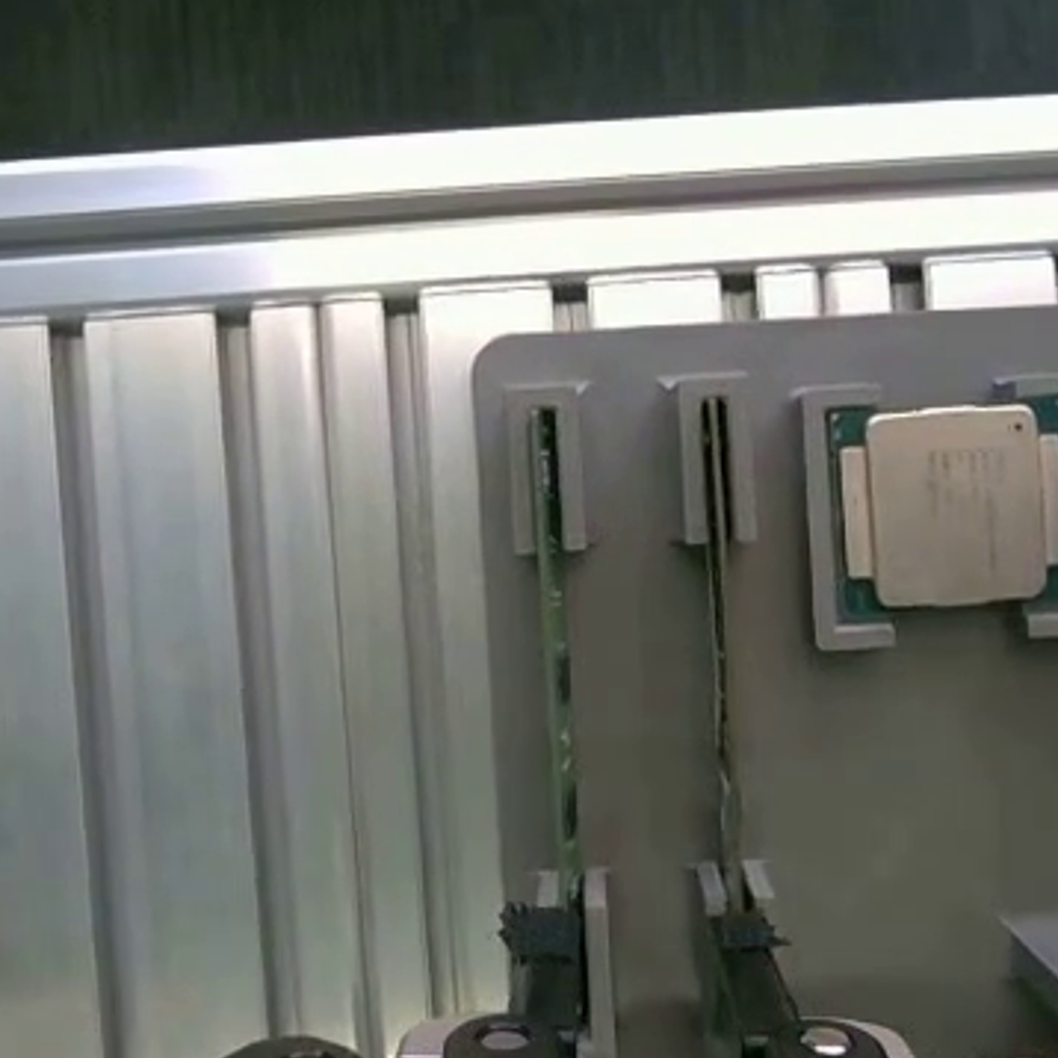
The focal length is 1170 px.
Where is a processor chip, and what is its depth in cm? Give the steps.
Position in the image: (956, 471)
Edge pixels: (953, 408), (963, 603)
Span in the image = √((963 − 953)² + (603 − 408)²) = 195 px
True span ≈ 4.3 cm
Depth = focal length × true span ÷ span in the image = 1170 × 4.3 ÷ 195 = 25.8 cm
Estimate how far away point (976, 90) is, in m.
1.126
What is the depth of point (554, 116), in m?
1.111
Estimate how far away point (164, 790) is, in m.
0.274
